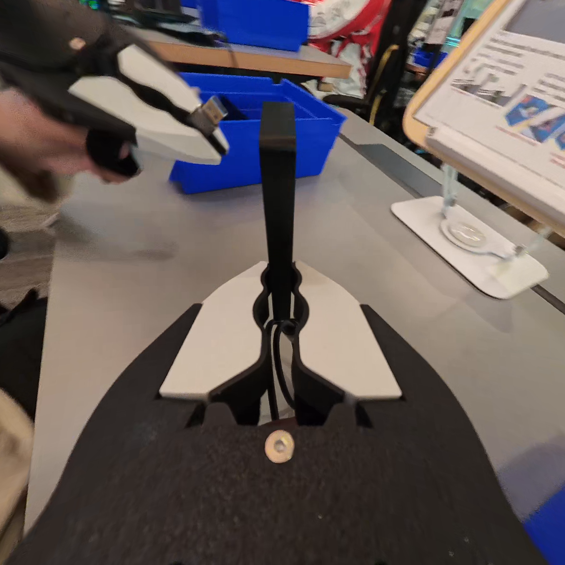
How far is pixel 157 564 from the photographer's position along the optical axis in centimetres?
3.6

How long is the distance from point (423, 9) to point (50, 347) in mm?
1680

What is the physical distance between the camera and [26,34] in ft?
0.463

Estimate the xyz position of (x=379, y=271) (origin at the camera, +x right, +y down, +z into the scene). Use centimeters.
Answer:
(13.3, -1.5, 32.4)

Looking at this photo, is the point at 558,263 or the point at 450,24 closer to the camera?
the point at 558,263

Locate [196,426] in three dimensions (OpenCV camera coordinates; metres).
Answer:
(-0.022, 0.037, 0.060)

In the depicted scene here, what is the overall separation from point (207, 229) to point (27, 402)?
291mm

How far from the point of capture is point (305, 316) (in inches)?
3.55

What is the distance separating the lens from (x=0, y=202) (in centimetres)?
23.5

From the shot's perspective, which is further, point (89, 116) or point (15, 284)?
point (15, 284)

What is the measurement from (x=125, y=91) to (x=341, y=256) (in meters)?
0.272

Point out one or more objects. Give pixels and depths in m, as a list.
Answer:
- black hub [277, 189]: 0.073 m
- grey table [351, 244]: 0.352 m

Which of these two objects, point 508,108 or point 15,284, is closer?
point 508,108

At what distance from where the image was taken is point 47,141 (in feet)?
0.610

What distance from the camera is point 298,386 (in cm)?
7.5

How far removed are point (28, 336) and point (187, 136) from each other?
0.365 m

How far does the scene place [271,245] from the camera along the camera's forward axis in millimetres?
94

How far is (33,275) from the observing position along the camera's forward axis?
1036mm
